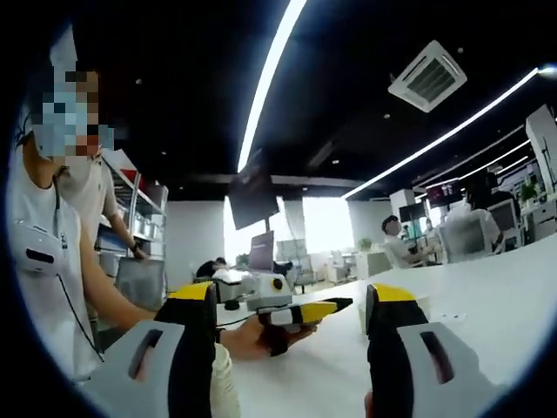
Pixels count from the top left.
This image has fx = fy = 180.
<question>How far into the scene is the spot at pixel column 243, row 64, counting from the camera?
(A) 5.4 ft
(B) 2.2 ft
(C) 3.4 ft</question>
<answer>(A)</answer>
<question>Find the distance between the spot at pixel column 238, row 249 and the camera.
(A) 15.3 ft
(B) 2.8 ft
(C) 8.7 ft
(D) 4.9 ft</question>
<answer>(A)</answer>
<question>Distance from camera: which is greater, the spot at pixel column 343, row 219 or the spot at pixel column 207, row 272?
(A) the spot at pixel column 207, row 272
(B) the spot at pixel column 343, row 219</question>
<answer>(B)</answer>
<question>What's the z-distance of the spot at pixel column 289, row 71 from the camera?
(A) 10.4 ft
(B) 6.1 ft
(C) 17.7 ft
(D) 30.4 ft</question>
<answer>(B)</answer>
